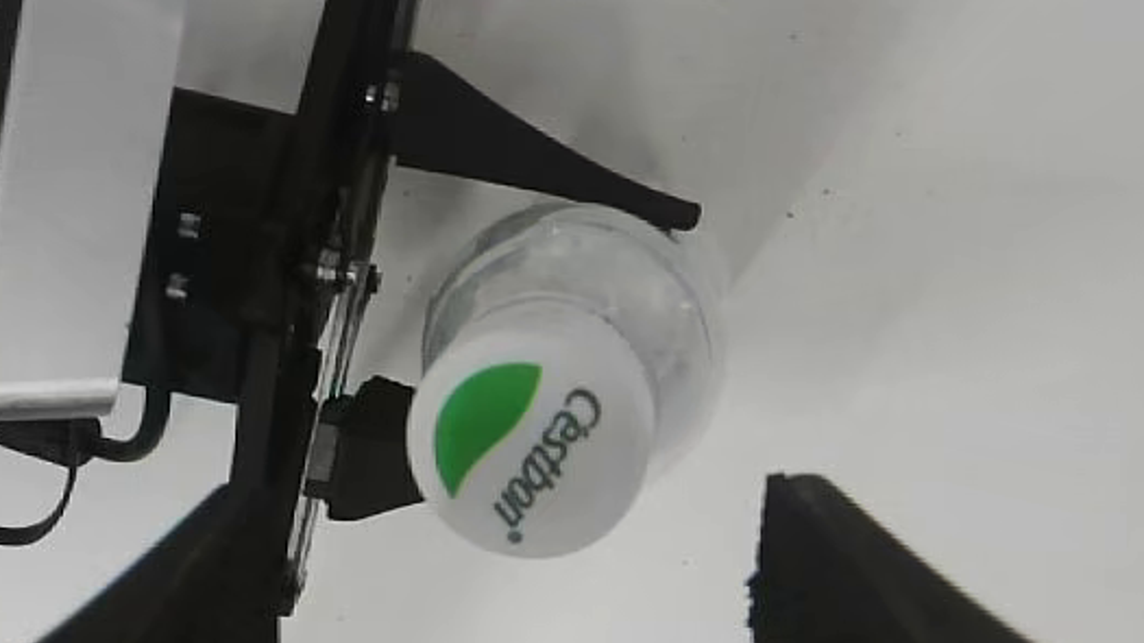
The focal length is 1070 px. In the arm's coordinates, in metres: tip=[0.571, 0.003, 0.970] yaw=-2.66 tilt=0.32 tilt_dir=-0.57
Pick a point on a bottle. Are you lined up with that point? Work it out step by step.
Bottle: pixel (572, 332)
Going straight down, the gripper lands at: (540, 509)
Gap right in the picture ≈ 0.003 m
Gap up in the picture ≈ 0.023 m
Picture right, in the arm's axes = (cos(yaw), sin(yaw)) = (cos(-2.66), sin(-2.66)) = (-0.886, -0.463)
Picture up, in the arm's axes = (-sin(yaw), cos(yaw)) = (0.463, -0.886)
Move = gap right · picture right + gap up · picture up = 0.003 · (-0.886, -0.463) + 0.023 · (0.463, -0.886) = (0.008, -0.022) m
Goal = tip + move = (0.571, 0.003) + (0.008, -0.022) = (0.579, -0.019) m
Distance to move = √(0.008² + (-0.022)²) = 0.023 m
Lined up (within 0.02 m)? 0.023 ≥ 0.02, so no
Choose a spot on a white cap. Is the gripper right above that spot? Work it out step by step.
White cap: pixel (532, 419)
Going straight down, the gripper lands at: (540, 509)
Gap right in the picture ≈ -0.001 m
Gap up in the picture ≈ 0.013 m
Picture right, in the arm's axes = (cos(yaw), sin(yaw)) = (cos(-2.66), sin(-2.66)) = (-0.886, -0.463)
Picture up, in the arm's axes = (-sin(yaw), cos(yaw)) = (0.463, -0.886)
Move = gap right · picture right + gap up · picture up = -0.001 · (-0.886, -0.463) + 0.013 · (0.463, -0.886) = (0.007, -0.011) m
Goal = tip + move = (0.571, 0.003) + (0.007, -0.011) = (0.578, -0.008) m
Distance to move = √(0.007² + (-0.011)²) = 0.013 m
Lined up (within 0.02 m)? 0.013 < 0.02, so yes
